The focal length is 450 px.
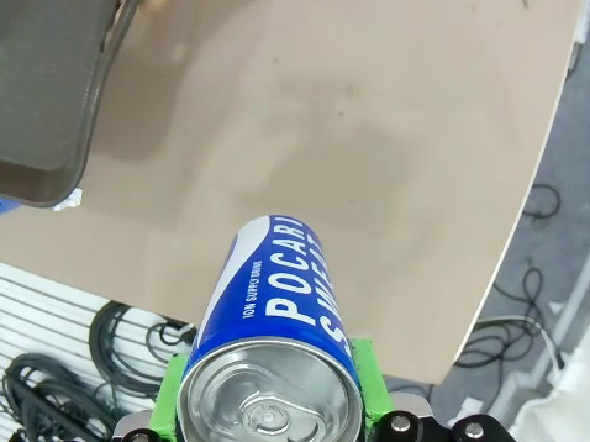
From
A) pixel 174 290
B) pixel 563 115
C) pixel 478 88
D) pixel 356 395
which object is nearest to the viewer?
pixel 356 395

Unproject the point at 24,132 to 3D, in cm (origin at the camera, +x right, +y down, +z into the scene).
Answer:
(-18.0, -6.1, 25.7)

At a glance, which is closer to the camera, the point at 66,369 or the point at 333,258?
the point at 333,258

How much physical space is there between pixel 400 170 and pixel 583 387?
146.6cm

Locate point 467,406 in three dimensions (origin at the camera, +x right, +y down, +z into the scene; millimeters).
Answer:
(686, 735, 1591)

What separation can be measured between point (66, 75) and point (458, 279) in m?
0.432

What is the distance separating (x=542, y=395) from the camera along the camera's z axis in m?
1.527

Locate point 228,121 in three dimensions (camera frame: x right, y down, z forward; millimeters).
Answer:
(-66, -99, 436)

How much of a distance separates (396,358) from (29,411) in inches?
24.26

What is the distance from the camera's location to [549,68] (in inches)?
16.80

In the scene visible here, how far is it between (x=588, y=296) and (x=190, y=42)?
5.491 ft

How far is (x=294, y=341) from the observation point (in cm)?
10.8

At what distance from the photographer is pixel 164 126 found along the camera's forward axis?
0.435 meters

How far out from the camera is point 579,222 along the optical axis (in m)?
1.431

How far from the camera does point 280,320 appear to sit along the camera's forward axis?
117 mm

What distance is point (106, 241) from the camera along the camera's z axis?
461 millimetres

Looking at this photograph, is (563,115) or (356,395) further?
(563,115)

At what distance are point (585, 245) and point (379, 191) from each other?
1.425 meters

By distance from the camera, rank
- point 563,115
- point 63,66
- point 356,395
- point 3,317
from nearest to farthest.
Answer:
1. point 356,395
2. point 63,66
3. point 3,317
4. point 563,115

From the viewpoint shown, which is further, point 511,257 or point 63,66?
point 511,257

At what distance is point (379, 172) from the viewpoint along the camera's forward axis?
451 mm

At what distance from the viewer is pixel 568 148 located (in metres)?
1.374

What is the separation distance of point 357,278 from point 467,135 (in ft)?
0.635
